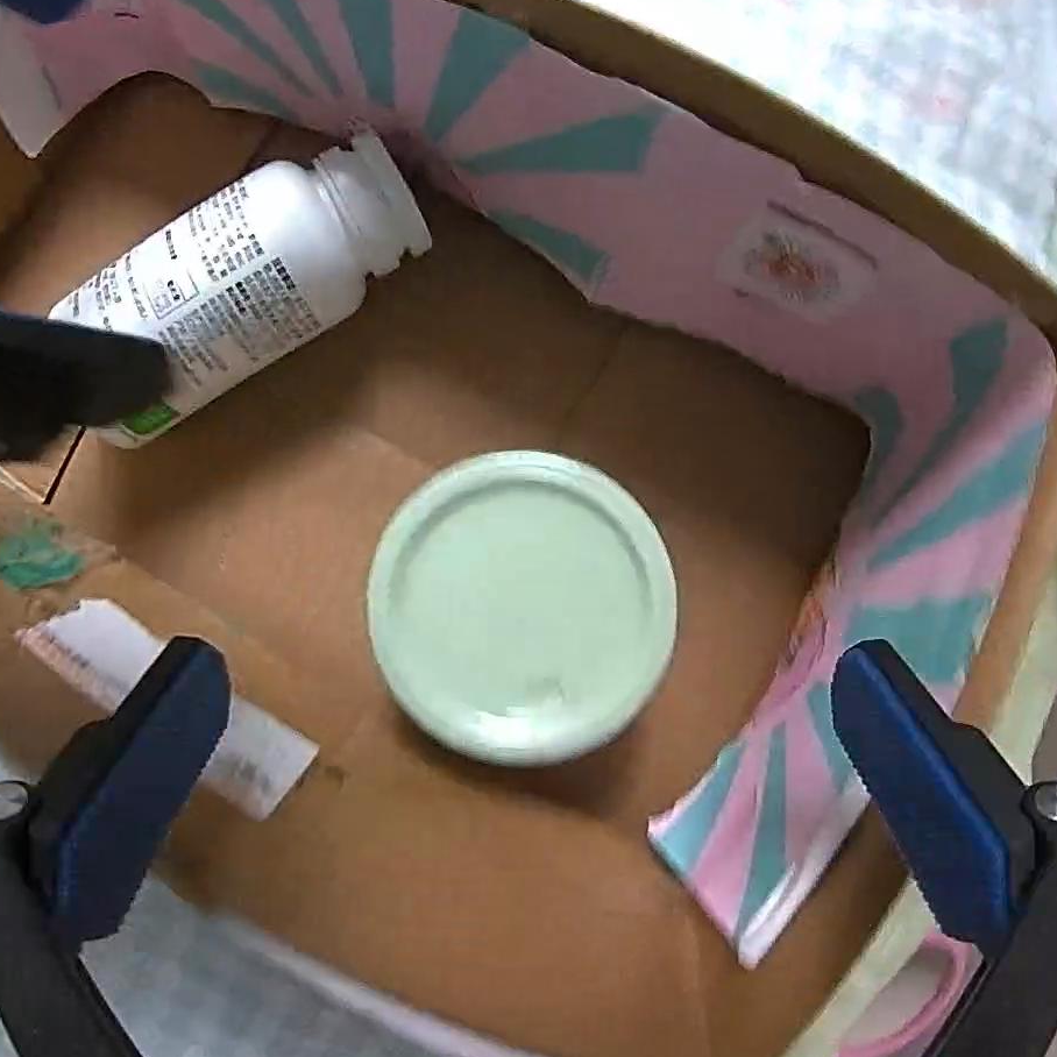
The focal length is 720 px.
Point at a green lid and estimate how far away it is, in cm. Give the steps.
Pixel: (522, 581)
Edges: (522, 452), (522, 764)
Size in pixels = 764 − 452 = 312 px
True size ≈ 6.9 cm
Depth = focal length × true size / size in pixels = 720 × 6.9 / 312 = 15.9 cm
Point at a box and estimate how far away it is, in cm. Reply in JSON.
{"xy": [502, 901], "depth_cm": 12.3}
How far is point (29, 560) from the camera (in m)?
0.144
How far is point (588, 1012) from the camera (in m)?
0.097
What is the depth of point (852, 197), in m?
0.120
